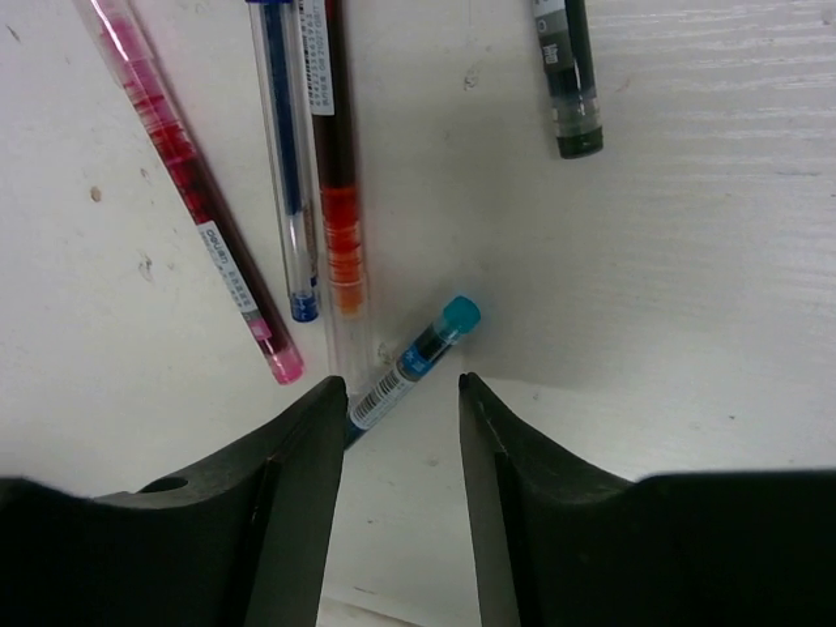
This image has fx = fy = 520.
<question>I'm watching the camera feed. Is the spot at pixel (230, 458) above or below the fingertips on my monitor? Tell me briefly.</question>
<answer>The spot at pixel (230, 458) appears below the fingertips in the frame.</answer>
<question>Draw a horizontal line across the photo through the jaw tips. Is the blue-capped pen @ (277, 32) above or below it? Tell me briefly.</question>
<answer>In the photo, the blue-capped pen @ (277, 32) is above the jaw tips.</answer>
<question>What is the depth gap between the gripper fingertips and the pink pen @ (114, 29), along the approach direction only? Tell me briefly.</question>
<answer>The pink pen @ (114, 29) is 58 millimeters ahead.</answer>
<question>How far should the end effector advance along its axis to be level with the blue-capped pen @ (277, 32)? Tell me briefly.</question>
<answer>Close to 46 millimeters.</answer>
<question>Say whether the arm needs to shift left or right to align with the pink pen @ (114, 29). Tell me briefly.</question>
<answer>For the pink pen @ (114, 29), it's left.</answer>
